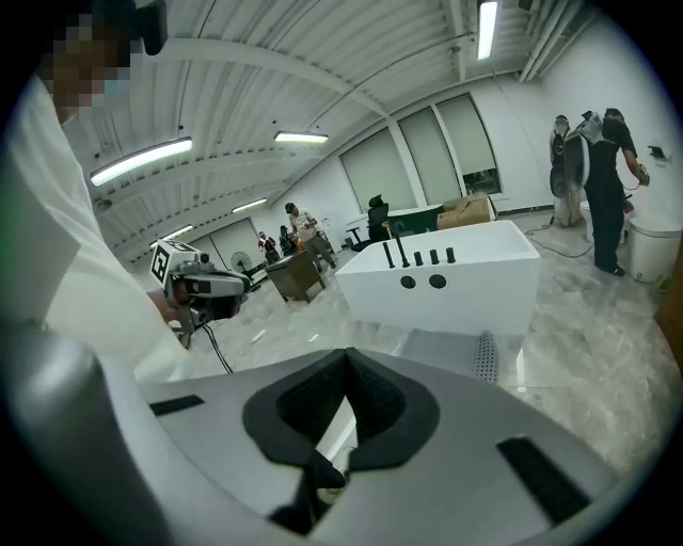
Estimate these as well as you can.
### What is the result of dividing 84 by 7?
Dividing 84 by 7 gives 12.

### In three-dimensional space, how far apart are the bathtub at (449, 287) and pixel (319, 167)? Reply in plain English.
About 4.81 m.

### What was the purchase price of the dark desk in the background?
The price of the desk cannot be determined from the photo.

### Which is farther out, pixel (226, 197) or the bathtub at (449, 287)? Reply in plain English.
Pixel (226, 197) is farther.

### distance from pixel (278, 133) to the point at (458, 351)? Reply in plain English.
About 3.26 m apart.

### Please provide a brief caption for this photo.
Several people working in a white-walled room

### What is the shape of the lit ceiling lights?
The lit ceiling lights are long, narrow rectangles.

